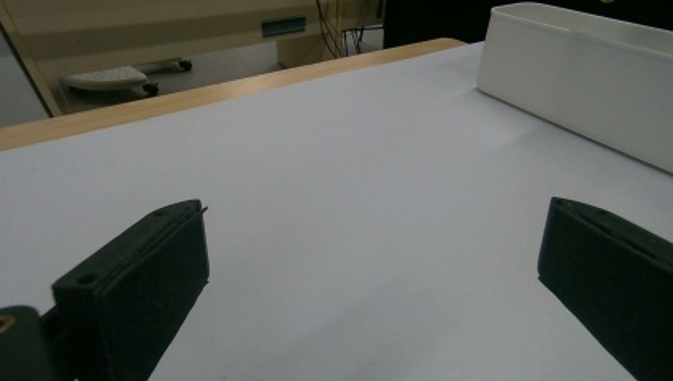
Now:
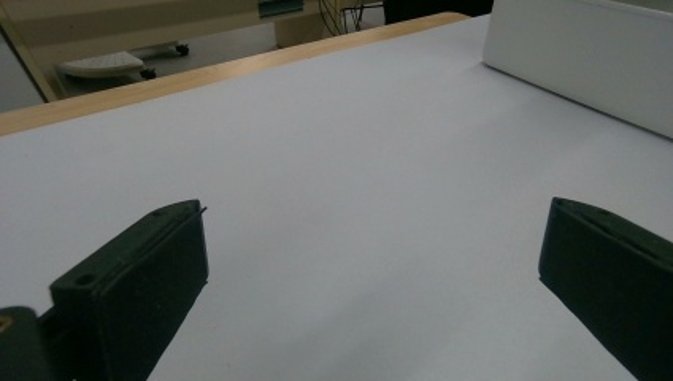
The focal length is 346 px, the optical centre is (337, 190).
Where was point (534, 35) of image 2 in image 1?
[525, 64]
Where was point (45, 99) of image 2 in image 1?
[49, 112]
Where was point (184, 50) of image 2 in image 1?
[188, 65]
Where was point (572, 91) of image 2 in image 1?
[562, 118]
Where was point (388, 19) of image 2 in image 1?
[386, 43]
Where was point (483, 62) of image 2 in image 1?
[477, 88]
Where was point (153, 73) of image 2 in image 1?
[156, 88]
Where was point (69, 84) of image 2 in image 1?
[72, 97]
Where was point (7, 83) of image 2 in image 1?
[12, 94]
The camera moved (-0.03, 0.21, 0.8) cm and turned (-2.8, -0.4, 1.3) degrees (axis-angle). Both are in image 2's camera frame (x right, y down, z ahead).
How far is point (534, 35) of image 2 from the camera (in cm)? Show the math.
In image 1: (525, 64)
Lens distortion: small
With the camera's turn undone = (525, 64) rotated by (2.8, 0.4, -1.3) degrees = (529, 40)
Shift in x = 529 − 534 = -5 px, too small to triangulate
Estimated depth ≈ 35.8 cm
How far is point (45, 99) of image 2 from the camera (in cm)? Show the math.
In image 1: (49, 112)
Lens distortion: small
With the camera's turn undone = (49, 112) rotated by (2.8, 0.4, -1.3) degrees = (48, 101)
Shift in x = 48 − 45 = 3 px, too small to triangulate
Estimated depth ≈ 113.2 cm
